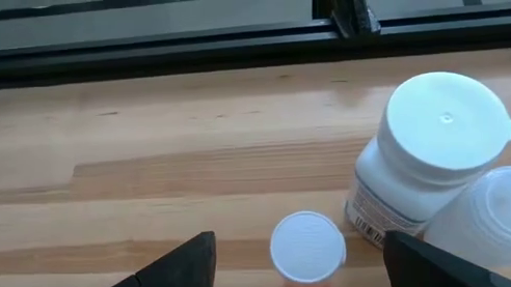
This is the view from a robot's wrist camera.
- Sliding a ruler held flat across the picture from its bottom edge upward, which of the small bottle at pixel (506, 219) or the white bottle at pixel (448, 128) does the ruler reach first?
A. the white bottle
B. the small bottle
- B
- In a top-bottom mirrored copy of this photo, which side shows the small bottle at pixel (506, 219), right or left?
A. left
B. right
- B
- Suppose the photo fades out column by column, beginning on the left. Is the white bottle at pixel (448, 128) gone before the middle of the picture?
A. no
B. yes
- A
